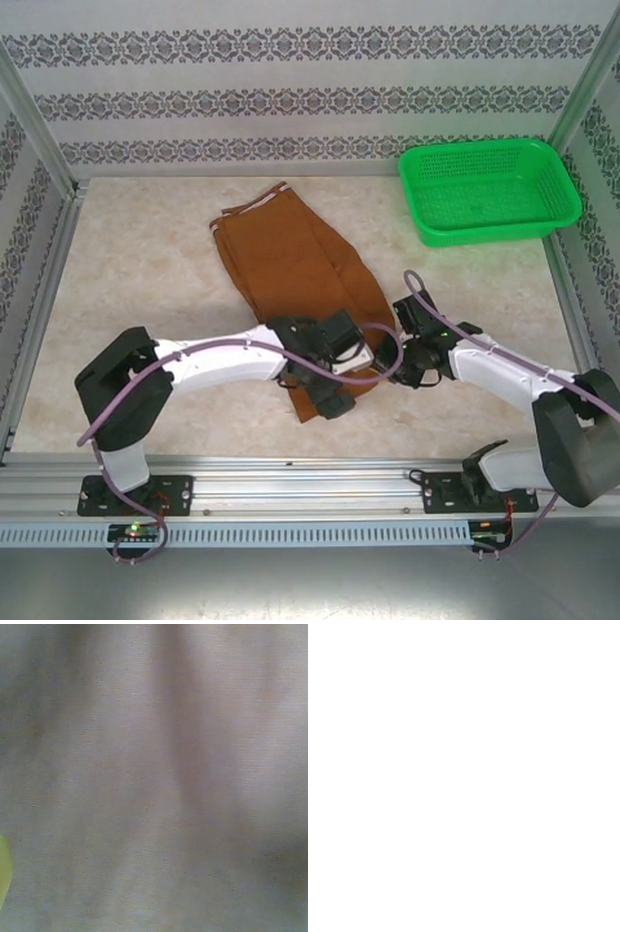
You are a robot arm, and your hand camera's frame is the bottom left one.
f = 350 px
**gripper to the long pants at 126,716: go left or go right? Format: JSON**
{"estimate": "left"}

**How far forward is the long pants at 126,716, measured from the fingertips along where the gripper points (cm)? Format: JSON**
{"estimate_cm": 5.3}

